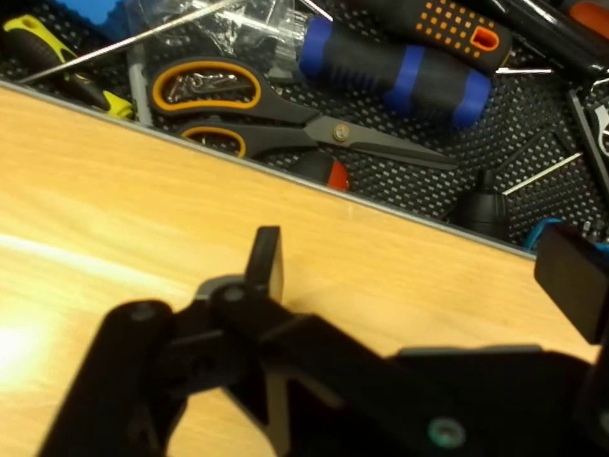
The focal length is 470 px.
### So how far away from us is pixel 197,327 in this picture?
107 millimetres

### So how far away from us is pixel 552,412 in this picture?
74 millimetres

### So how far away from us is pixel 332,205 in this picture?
198 millimetres

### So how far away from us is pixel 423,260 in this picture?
198 millimetres

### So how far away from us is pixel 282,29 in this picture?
314 millimetres

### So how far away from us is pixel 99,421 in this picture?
78 millimetres

